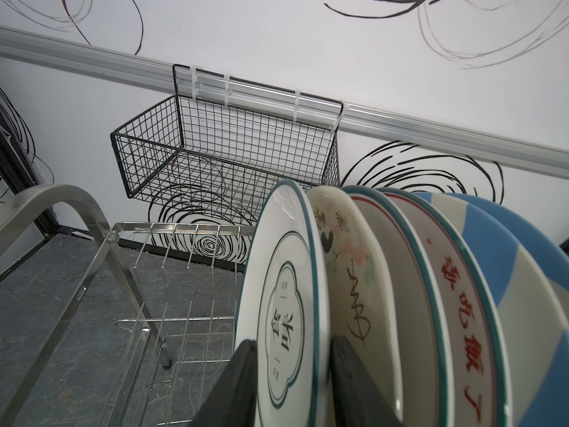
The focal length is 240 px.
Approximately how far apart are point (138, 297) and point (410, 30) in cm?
48.8

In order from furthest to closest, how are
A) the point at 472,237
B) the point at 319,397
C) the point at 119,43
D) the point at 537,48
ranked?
1. the point at 119,43
2. the point at 537,48
3. the point at 472,237
4. the point at 319,397

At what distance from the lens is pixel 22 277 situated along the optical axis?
54.4cm

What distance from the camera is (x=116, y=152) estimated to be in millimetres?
283

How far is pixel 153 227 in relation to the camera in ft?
0.869

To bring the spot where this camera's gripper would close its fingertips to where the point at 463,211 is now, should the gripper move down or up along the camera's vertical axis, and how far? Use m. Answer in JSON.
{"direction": "up", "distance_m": 0.051}

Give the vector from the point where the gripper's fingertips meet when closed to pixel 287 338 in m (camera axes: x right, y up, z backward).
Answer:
(0.000, -0.020, -0.048)

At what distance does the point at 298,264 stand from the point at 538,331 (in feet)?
0.387

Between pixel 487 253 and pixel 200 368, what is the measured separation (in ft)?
1.636

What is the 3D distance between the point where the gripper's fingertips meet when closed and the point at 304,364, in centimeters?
3.3

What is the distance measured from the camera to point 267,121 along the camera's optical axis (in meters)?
0.401

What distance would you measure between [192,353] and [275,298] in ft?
1.324

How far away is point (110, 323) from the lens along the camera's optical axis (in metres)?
0.498

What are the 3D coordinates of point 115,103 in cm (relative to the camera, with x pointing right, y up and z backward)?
(-31.3, 19.0, -45.1)

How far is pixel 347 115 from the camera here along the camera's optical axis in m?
0.369

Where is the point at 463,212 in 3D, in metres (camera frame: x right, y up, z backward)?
(0.118, 0.000, -0.152)

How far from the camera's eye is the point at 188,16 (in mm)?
350

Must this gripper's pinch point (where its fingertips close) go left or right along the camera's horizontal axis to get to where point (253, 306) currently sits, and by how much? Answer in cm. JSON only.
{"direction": "left", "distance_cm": 2.9}

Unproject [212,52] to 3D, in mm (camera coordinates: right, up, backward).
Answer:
(-110, 233, -371)

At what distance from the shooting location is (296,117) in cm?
37.5

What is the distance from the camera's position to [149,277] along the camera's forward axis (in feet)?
1.908

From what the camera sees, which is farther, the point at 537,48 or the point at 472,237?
the point at 537,48

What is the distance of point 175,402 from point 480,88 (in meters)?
0.681

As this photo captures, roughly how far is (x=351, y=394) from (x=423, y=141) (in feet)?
1.352

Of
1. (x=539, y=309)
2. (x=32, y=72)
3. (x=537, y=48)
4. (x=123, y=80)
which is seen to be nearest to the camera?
(x=539, y=309)

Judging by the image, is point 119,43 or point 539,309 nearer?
point 539,309
